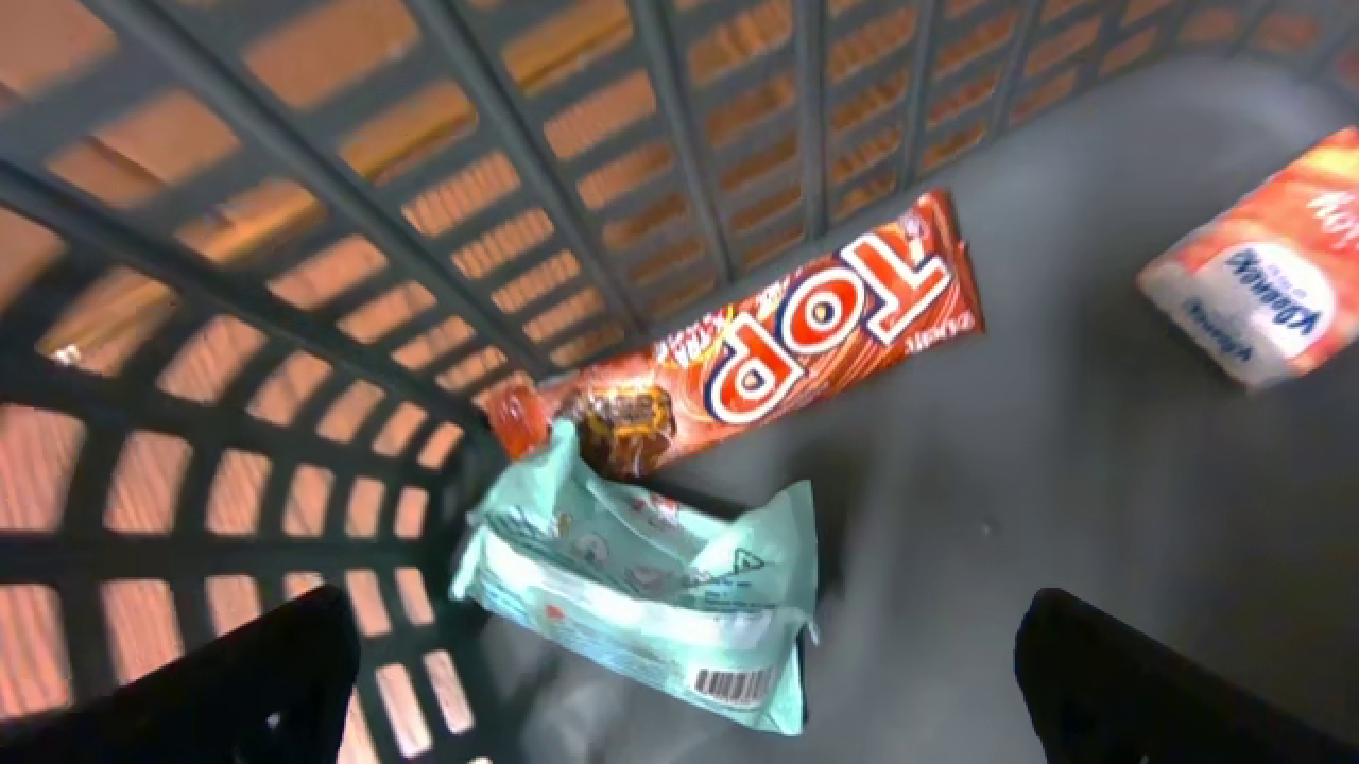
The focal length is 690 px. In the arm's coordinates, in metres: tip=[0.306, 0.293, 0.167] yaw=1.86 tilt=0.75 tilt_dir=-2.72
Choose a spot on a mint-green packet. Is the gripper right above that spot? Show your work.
Mint-green packet: pixel (635, 584)
Spot straight below the gripper: (727, 605)
Offset right in the image ≈ -0.026 m
Offset up in the image ≈ 0.006 m
Image right, in the arm's axes = (cos(yaw), sin(yaw)) = (cos(1.86), sin(1.86)) = (-0.285, 0.958)
Image up, in the arm's axes = (-sin(yaw), cos(yaw)) = (-0.958, -0.285)
Move = offset right × image right + offset up × image up = -0.026 × (-0.285, 0.958) + 0.006 × (-0.958, -0.285) = (0.002, -0.027) m
New position = tip + move = (0.306, 0.293) + (0.002, -0.027) = (0.308, 0.266) m
Distance to move = √(0.002² + (-0.027)²) = 0.027 m
Lined up (within 0.02 m)? 0.027 ≥ 0.02, so no
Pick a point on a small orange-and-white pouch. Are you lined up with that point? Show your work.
Small orange-and-white pouch: pixel (1264, 287)
Spot straight below the gripper: (727, 605)
Offset right in the image ≈ 0.171 m
Offset up in the image ≈ 0.098 m
Image right, in the arm's axes = (cos(yaw), sin(yaw)) = (cos(1.86), sin(1.86)) = (-0.285, 0.958)
Image up, in the arm's axes = (-sin(yaw), cos(yaw)) = (-0.958, -0.285)
Move = offset right × image right + offset up × image up = 0.171 × (-0.285, 0.958) + 0.098 × (-0.958, -0.285) = (-0.143, 0.136) m
New position = tip + move = (0.306, 0.293) + (-0.143, 0.136) = (0.163, 0.429) m
Distance to move = √((-0.143)² + 0.136²) = 0.197 m
Lined up (within 0.02 m)? 0.197 ≥ 0.02, so no
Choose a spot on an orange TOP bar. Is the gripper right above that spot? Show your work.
Orange TOP bar: pixel (807, 338)
Spot straight below the gripper: (727, 605)
Offset right in the image ≈ 0.026 m
Offset up in the image ≈ 0.085 m
Image right, in the arm's axes = (cos(yaw), sin(yaw)) = (cos(1.86), sin(1.86)) = (-0.285, 0.958)
Image up, in the arm's axes = (-sin(yaw), cos(yaw)) = (-0.958, -0.285)
Move = offset right × image right + offset up × image up = 0.026 × (-0.285, 0.958) + 0.085 × (-0.958, -0.285) = (-0.089, 0.001) m
New position = tip + move = (0.306, 0.293) + (-0.089, 0.001) = (0.217, 0.294) m
Distance to move = √((-0.089)² + 0.001²) = 0.089 m
Lined up (within 0.02 m)? 0.089 ≥ 0.02, so no
